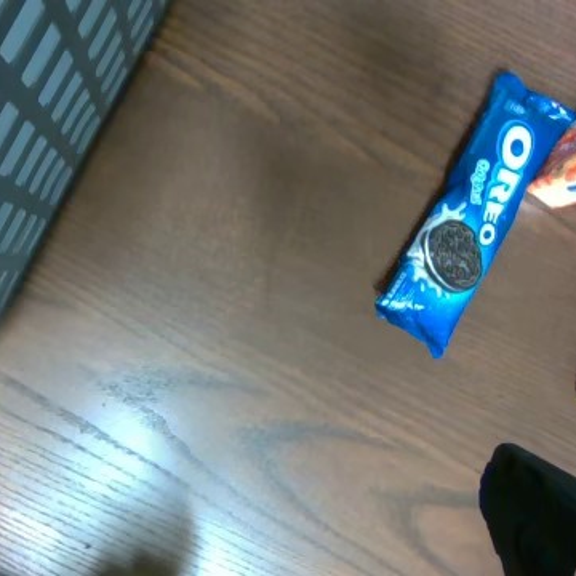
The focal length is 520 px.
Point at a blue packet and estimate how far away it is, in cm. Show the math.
Position in the image: (525, 120)
Edge pixels: (405, 331), (537, 95)
Size in pixels = √((537 - 405)² + (331 - 95)²) = 270 px
Real size ≈ 19.0 cm
Depth = focal length × real size / size in pixels = 520 × 19.0 / 270 = 36.6 cm
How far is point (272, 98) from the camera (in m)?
0.38
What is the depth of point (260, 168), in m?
0.37
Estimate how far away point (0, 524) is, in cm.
36.2
